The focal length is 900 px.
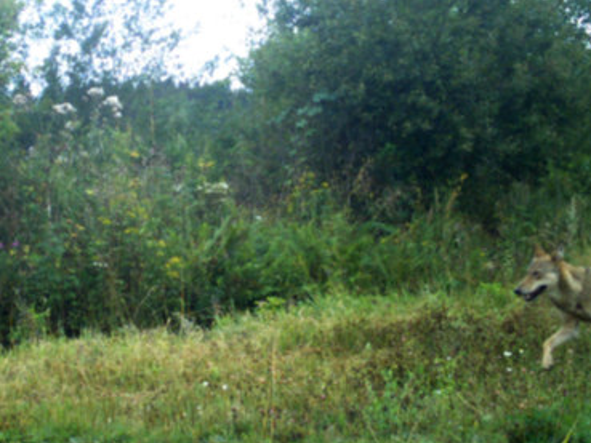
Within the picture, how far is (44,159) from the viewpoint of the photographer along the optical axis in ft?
44.8

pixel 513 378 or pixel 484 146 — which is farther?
pixel 484 146

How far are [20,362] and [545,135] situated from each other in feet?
34.5

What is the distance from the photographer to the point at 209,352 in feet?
30.8

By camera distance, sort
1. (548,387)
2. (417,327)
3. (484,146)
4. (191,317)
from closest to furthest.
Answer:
(548,387) < (417,327) < (191,317) < (484,146)

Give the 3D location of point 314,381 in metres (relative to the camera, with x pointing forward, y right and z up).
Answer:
(8.11, 0.17, -1.46)

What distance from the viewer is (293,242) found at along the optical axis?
43.6 feet

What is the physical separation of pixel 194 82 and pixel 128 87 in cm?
323

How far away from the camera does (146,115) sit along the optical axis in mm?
27062

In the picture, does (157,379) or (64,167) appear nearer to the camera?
(157,379)

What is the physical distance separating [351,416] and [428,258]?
20.0 ft

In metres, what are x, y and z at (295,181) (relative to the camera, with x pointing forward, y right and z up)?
(17.24, 0.00, 0.76)

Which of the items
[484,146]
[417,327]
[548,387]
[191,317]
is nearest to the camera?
[548,387]

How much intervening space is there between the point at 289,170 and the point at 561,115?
5.29 metres

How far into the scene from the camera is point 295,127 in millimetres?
18055

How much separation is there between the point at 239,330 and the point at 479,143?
24.9 ft

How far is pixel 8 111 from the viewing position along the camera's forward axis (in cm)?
1356

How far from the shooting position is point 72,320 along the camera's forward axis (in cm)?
1188

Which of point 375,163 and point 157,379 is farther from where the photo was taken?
point 375,163

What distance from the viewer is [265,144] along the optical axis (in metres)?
19.3

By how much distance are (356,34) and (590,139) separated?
203 inches

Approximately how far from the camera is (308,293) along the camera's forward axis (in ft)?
40.2

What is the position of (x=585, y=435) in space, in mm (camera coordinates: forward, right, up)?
(6094, 2019, -1493)
